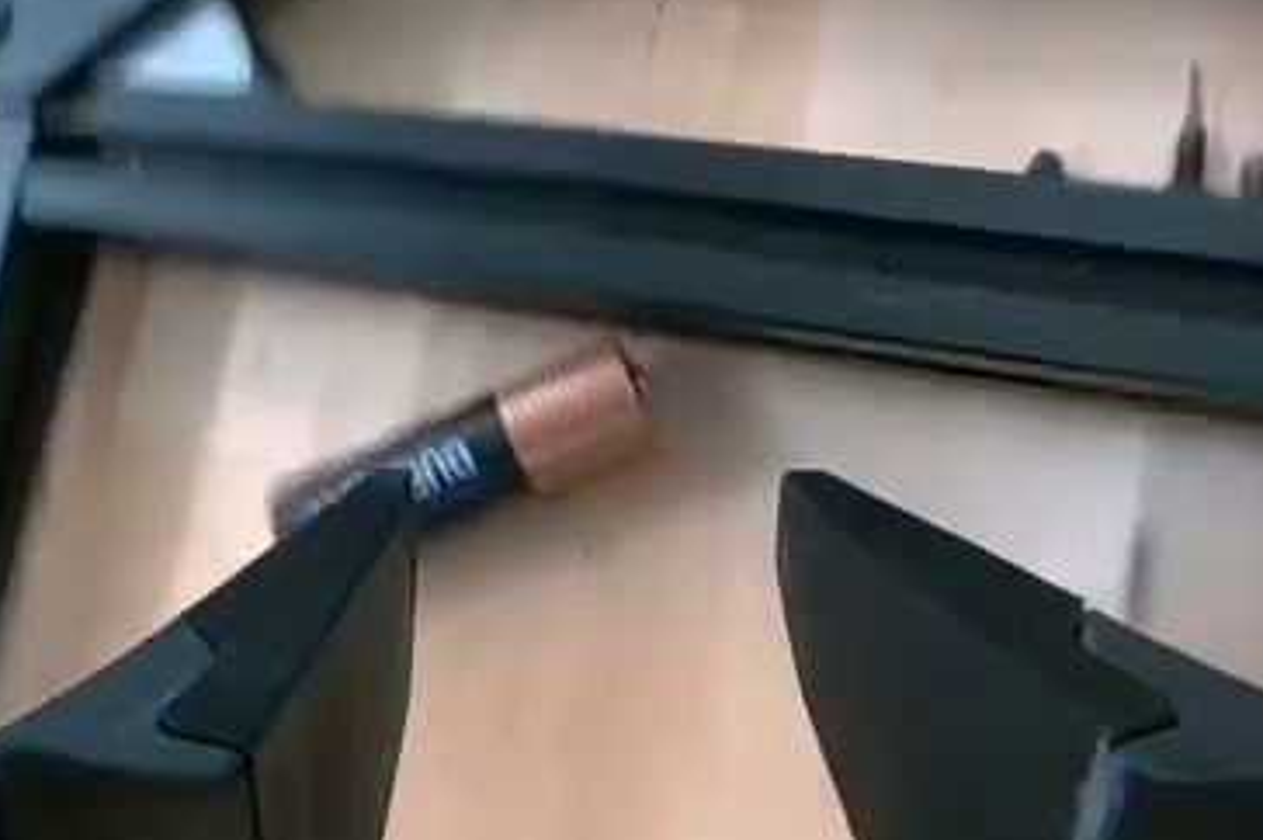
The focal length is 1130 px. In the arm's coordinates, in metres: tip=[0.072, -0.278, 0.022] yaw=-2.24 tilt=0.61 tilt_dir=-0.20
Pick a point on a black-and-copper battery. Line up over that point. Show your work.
Black-and-copper battery: at (560, 425)
Spot straight below the gripper: (675, 515)
Gap right in the image: about -0.012 m
Gap up in the image: about 0.010 m
Image right, in the arm's axes = (cos(yaw), sin(yaw)) = (cos(-2.24), sin(-2.24)) = (-0.620, -0.784)
Image up, in the arm's axes = (-sin(yaw), cos(yaw)) = (0.784, -0.620)
Move = gap right * image right + gap up * image up = -0.012 * (-0.620, -0.784) + 0.010 * (0.784, -0.620) = (0.015, 0.003) m
Goal = tip + move = (0.072, -0.278) + (0.015, 0.003) = (0.087, -0.275) m
Distance to move = sqrt(0.015^2 + 0.003^2) = 0.015 m
Lined up before moving (within 0.02 m)? 0.015 < 0.02, so yes
